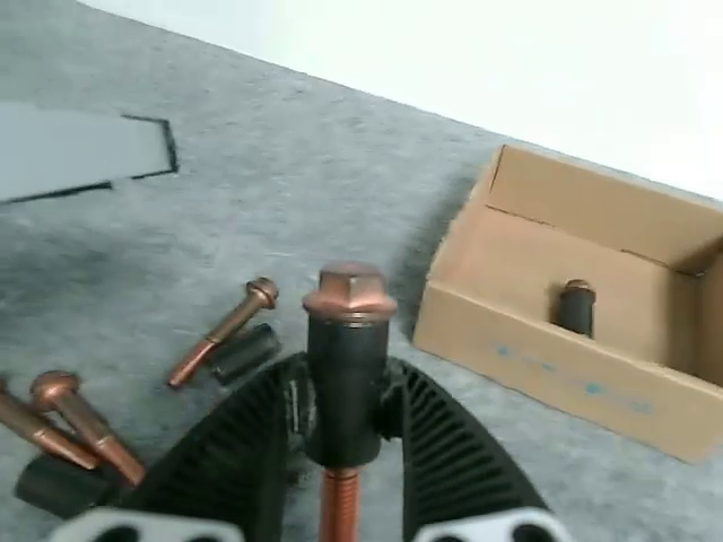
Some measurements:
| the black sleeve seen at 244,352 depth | 24.6 centimeters |
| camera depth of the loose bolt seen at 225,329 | 26.1 centimeters |
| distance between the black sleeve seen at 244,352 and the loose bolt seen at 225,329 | 2.3 centimeters |
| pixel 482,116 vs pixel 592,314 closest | Pixel 592,314 |
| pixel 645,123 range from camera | 40.4 centimeters |
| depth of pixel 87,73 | 45.8 centimeters |
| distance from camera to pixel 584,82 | 40.5 centimeters |
